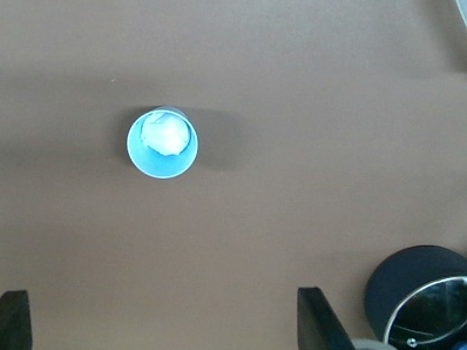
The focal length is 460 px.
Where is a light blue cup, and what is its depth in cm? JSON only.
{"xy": [162, 138], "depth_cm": 55.1}
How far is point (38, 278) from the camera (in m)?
0.620
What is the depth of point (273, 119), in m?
0.565
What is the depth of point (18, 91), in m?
0.562
